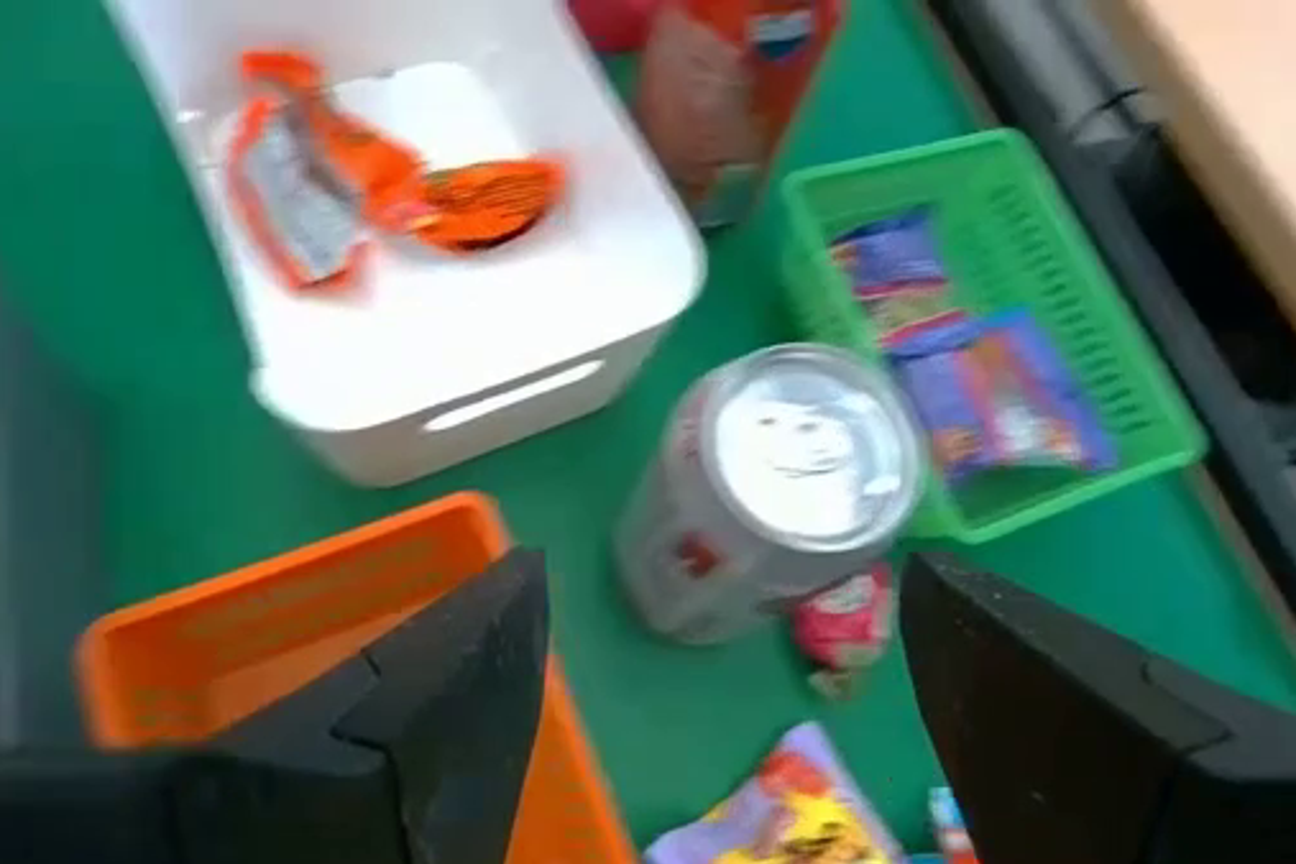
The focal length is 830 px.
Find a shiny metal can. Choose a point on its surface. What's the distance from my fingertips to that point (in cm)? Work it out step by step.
Where the fingertips would meet: at (722, 602), depth ≈ 10.9 cm
Shiny metal can: at (775, 497), depth ≈ 19.4 cm
Forward = object depth - fingertip depth = 19.4 - 10.9 = 8.5 cm
Right of the fingertips ≈ 2.1 cm
Down from the fingertips ≈ -1.0 cm
Distance = √(forward² + right² + down²) = √(8.5² + 2.1² + (-1.0)²) = 8.8 cm
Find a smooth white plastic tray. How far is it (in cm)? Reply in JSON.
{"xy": [423, 366], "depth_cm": 31.7}
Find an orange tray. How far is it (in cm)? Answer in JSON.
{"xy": [213, 650], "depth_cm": 24.9}
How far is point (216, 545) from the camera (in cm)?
28.4
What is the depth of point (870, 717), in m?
0.304
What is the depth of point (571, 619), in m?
0.298
